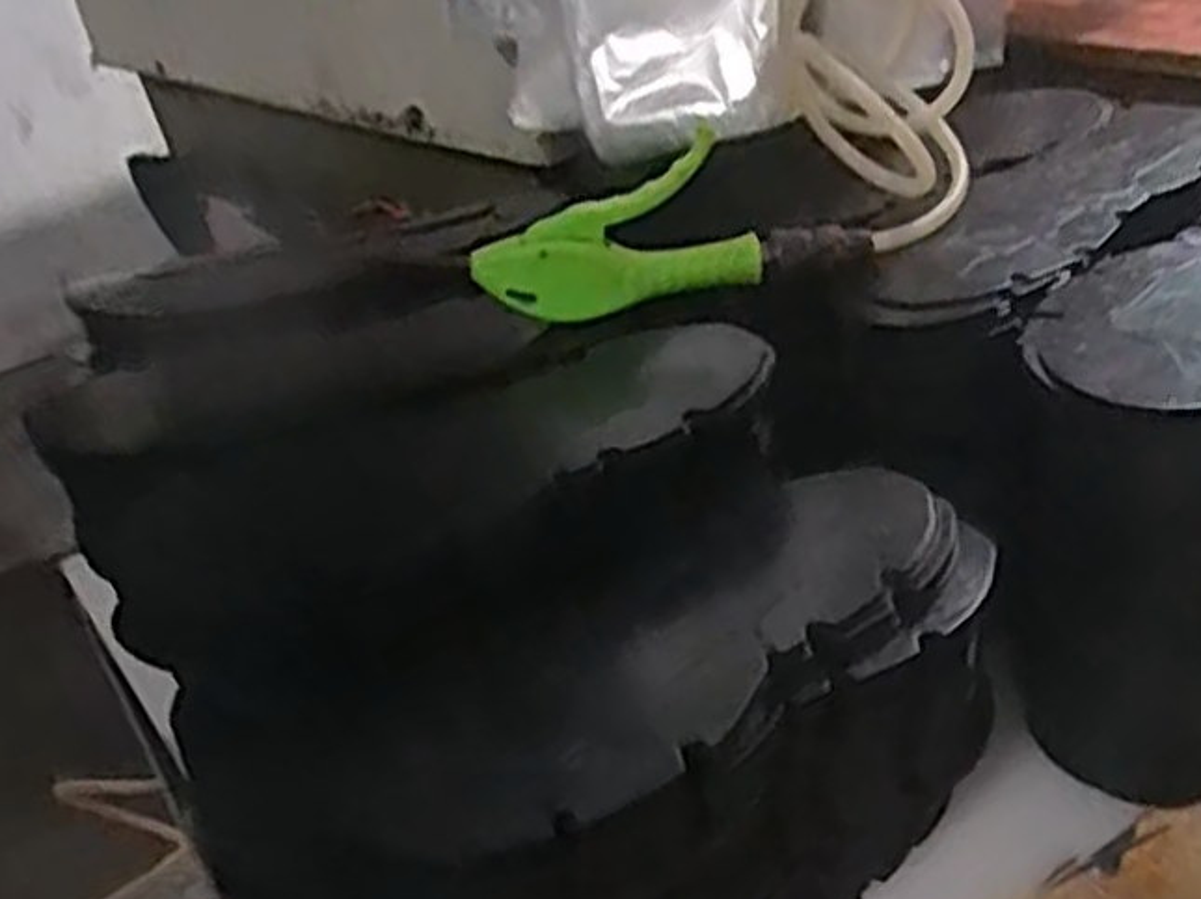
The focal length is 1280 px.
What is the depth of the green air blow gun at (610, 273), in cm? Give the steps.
Edges: (469, 276), (715, 144)
Physical size ≈ 12.6 cm
Size in pixels = √((715 − 469)² + (276 − 144)²) = 279 px
Distance = focal length × physical size / size in pixels = 1280 × 12.6 / 279 = 57.8 cm
